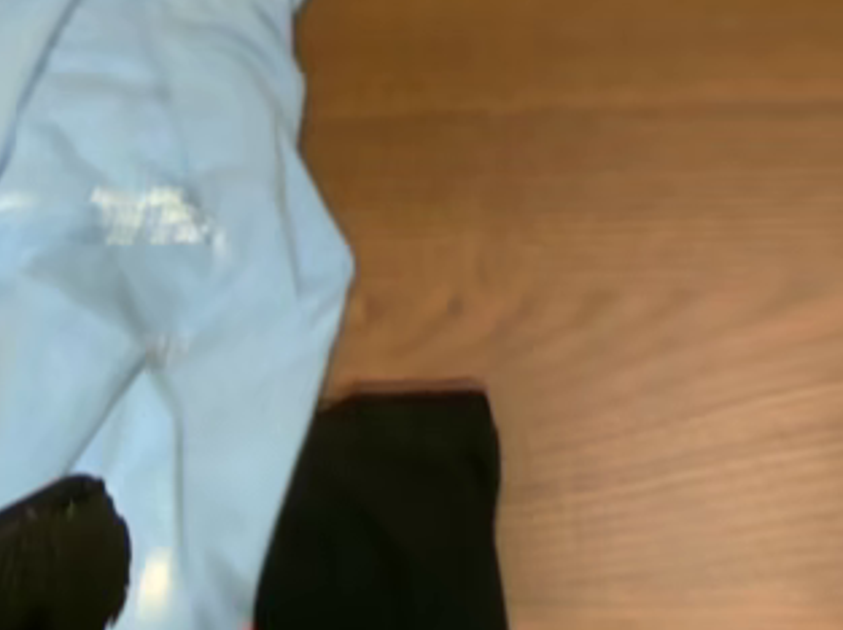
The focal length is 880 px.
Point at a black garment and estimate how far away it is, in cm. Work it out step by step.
Position in the image: (381, 625)
Edge pixels: (273, 545), (494, 545)
Apparent span = 494 − 273 = 221 px
Actual span ≈ 7.9 cm
Distance = focal length × actual span ÷ apparent span = 880 × 7.9 ÷ 221 = 31.5 cm
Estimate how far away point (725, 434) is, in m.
0.345
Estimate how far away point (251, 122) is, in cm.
37.3
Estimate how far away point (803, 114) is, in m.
0.403
